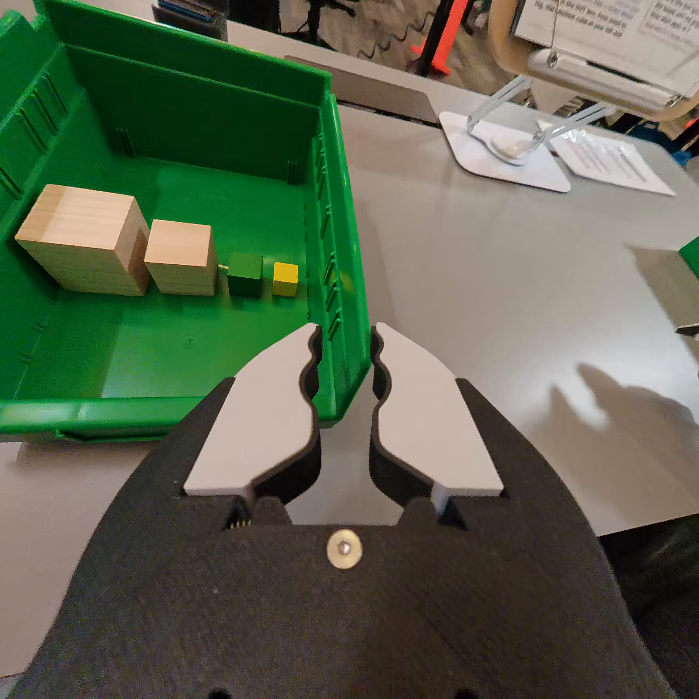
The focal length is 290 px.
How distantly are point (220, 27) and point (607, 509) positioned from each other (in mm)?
661

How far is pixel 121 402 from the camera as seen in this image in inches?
5.61

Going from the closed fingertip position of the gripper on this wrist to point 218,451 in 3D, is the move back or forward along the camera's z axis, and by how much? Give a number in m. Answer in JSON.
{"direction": "back", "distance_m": 0.073}

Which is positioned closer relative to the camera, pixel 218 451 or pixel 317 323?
pixel 218 451

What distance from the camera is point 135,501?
61 mm

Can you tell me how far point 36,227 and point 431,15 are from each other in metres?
4.686

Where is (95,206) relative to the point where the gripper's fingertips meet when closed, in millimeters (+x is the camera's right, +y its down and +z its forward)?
(-168, -85, 51)

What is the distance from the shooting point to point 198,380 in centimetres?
21.1

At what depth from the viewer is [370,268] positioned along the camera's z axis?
1.011 feet

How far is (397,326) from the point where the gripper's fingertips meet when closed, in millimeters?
147

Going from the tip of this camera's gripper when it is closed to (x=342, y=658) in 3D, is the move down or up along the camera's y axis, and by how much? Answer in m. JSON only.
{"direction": "down", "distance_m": 0.051}

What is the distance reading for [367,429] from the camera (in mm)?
230

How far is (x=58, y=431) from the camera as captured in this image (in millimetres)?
136

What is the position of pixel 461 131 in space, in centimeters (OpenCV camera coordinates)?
(19.0, -36.9, 49.7)

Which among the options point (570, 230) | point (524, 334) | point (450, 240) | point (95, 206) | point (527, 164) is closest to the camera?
point (95, 206)

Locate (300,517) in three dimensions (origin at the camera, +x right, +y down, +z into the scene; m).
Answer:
(-0.032, 0.110, 0.192)

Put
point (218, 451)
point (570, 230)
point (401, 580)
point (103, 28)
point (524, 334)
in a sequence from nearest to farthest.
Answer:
point (401, 580)
point (218, 451)
point (103, 28)
point (524, 334)
point (570, 230)

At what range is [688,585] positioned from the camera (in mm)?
284

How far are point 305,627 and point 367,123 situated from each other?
549 millimetres

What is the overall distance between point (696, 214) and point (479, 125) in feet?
1.659

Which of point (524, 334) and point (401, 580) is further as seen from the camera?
point (524, 334)

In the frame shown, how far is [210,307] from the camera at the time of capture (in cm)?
23.9

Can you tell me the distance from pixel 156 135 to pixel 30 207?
14.0 cm

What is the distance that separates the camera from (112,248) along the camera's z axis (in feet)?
0.606

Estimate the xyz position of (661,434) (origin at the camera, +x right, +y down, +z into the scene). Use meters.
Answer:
(0.326, 0.089, 0.306)

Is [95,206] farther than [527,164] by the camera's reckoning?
No

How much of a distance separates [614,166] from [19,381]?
0.955m
